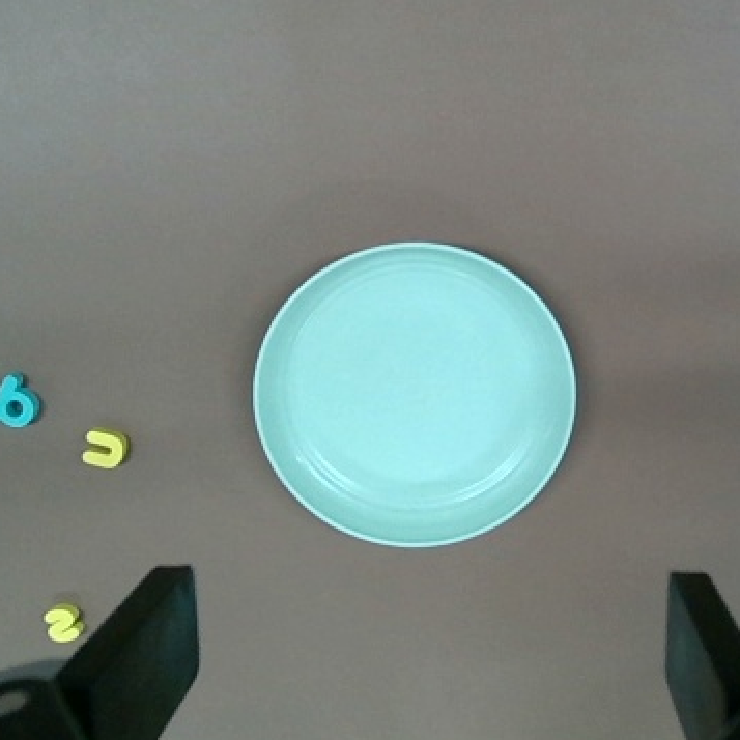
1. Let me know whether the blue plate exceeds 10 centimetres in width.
yes
